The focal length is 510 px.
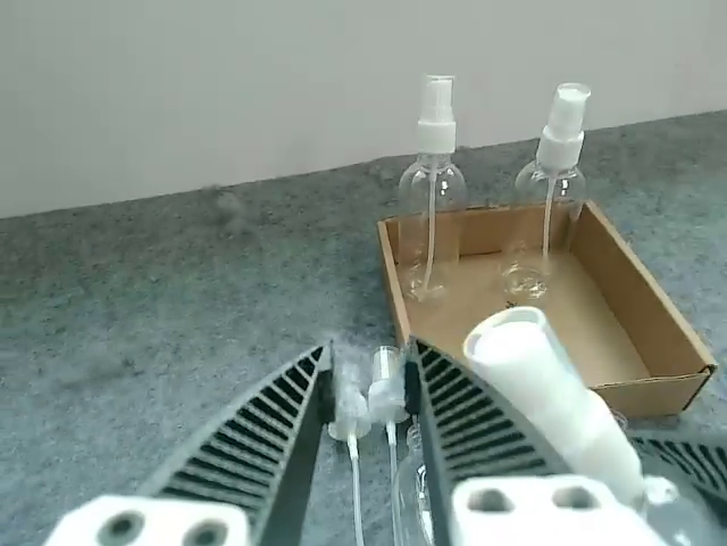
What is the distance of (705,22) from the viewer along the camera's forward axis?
1.557ft

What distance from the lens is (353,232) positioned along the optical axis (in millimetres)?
414

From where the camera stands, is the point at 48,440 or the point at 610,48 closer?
the point at 48,440

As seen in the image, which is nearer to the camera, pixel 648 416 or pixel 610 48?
pixel 648 416

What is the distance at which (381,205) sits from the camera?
440 mm

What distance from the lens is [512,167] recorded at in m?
0.474

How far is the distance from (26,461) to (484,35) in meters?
0.448

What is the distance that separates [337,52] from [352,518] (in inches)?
13.63

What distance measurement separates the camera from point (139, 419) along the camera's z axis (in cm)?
29.6

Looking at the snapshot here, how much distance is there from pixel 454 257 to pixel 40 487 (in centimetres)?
26.9

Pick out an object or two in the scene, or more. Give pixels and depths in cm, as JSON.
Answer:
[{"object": "cardboard box", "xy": [648, 369], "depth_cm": 30.1}]

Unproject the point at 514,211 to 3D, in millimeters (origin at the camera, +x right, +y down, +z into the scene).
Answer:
(97, -39, 329)

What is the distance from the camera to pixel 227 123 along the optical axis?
0.440m

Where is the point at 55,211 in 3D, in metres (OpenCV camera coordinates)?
(-0.270, -0.053, 0.453)

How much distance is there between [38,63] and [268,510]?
16.79 inches

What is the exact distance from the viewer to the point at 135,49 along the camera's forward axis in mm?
391

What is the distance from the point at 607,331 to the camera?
0.325 meters

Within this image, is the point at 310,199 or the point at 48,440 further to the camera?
the point at 310,199
